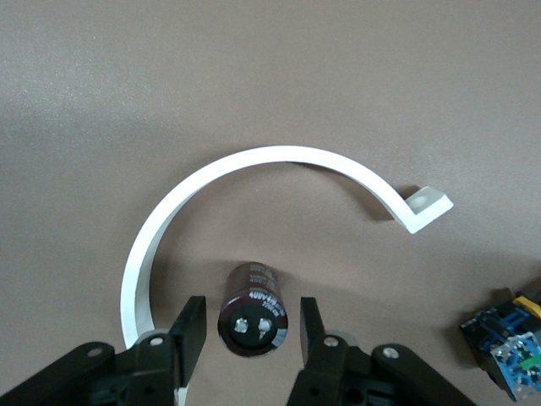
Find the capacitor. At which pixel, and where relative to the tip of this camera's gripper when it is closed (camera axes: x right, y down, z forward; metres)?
(251, 309), offset (0.001, -0.020, -0.028)

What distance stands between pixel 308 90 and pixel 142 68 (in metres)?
0.086

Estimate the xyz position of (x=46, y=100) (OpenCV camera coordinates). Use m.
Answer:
(-0.115, -0.054, 0.164)

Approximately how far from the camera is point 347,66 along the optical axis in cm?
17.1

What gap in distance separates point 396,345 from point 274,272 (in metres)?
0.080

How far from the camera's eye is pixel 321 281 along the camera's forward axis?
0.185m

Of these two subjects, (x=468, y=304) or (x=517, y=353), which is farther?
(x=468, y=304)

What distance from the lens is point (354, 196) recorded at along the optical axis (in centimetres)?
18.0

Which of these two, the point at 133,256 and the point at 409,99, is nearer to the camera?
the point at 133,256

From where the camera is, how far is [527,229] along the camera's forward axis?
189 millimetres

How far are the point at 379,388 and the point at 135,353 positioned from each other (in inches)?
3.29

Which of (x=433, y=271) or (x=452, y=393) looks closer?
(x=452, y=393)

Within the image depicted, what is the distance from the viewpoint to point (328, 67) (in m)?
0.171

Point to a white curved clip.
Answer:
(252,158)

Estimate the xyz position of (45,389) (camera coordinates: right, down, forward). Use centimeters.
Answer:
(-6.5, 5.2, 9.3)

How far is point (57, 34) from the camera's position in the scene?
16.1 centimetres

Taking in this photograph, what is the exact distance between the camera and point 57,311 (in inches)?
6.98

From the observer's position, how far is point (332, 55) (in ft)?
0.558

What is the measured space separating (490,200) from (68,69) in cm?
23.7
